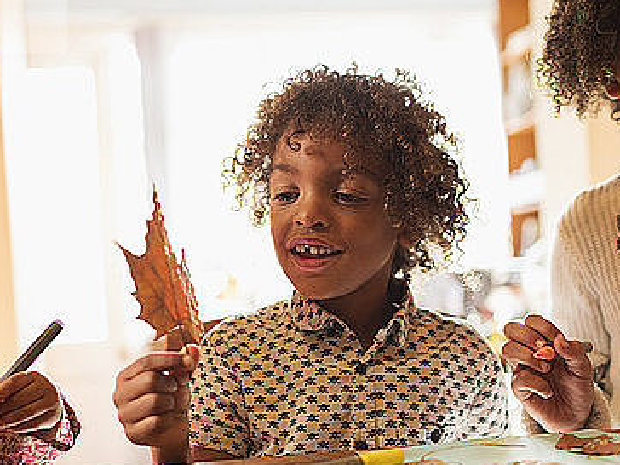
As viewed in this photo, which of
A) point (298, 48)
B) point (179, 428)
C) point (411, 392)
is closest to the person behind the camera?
point (179, 428)

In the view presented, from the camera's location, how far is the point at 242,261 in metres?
4.97

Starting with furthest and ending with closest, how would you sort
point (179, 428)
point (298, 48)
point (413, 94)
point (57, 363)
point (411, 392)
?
point (298, 48), point (57, 363), point (413, 94), point (411, 392), point (179, 428)

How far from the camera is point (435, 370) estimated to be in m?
1.17

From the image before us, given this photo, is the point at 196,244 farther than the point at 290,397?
Yes

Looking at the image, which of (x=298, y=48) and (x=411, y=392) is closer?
(x=411, y=392)

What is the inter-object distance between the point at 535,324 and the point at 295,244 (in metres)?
0.34

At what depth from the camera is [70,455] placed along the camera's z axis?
4119mm

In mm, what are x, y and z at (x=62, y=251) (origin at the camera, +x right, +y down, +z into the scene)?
(-1153, 88, 4413)

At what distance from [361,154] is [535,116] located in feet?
8.04

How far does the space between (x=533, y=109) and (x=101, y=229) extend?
2.10 metres

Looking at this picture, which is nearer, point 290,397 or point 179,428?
point 179,428

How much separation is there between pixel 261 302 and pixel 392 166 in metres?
3.66

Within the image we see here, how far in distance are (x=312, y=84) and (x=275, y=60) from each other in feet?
13.0

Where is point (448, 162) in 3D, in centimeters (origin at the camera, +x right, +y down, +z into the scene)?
(21, -10, 140)

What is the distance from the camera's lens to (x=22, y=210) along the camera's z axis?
3406mm

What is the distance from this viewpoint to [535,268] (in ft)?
10.9

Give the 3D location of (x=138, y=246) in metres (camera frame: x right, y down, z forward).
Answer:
(-0.84, 0.07, 4.66)

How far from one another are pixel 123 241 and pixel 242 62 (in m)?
1.22

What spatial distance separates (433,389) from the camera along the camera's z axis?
115 centimetres

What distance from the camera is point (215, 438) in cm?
112

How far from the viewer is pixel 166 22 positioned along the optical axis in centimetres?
511

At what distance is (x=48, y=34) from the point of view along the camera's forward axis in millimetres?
4520
